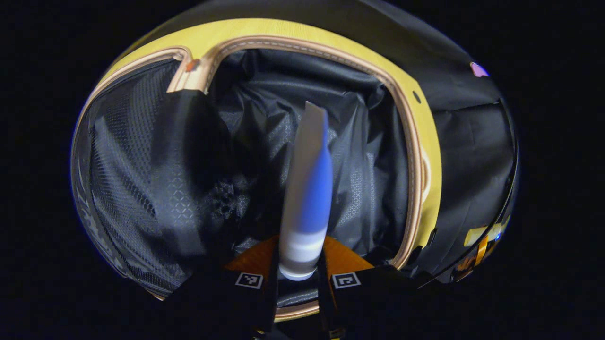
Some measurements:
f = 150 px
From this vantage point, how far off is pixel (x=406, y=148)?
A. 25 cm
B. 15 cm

B. 15 cm

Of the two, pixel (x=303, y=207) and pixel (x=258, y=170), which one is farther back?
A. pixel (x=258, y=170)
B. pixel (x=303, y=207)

A. pixel (x=258, y=170)

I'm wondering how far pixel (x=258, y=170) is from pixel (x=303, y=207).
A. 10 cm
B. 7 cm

B. 7 cm

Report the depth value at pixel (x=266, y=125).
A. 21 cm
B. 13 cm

B. 13 cm

